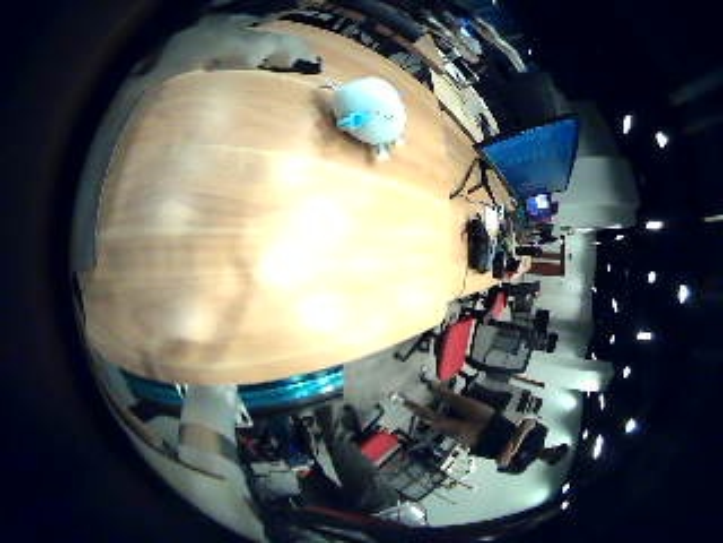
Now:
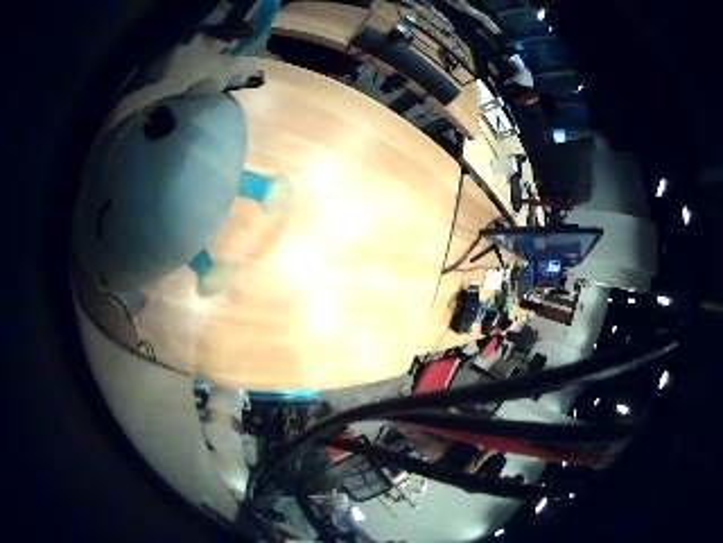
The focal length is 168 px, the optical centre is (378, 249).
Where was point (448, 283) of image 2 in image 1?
[455, 213]
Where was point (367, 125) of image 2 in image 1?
[348, 50]
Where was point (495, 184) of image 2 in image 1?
[469, 126]
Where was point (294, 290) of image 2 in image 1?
[287, 185]
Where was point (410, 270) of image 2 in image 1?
[419, 179]
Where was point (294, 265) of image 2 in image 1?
[286, 152]
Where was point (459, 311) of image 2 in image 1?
[474, 243]
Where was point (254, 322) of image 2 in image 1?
[225, 242]
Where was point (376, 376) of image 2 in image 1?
[413, 327]
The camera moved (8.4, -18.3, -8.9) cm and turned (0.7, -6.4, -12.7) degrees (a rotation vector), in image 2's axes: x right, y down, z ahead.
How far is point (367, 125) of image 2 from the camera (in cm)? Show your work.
Same point in image 1: (348, 50)
Lens distortion: too large to triangulate
Depth by eye ≈ 32.6 cm
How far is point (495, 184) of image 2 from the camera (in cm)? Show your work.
Same point in image 1: (469, 126)
Lens distortion: too large to triangulate
Depth by eye ≈ 72.9 cm
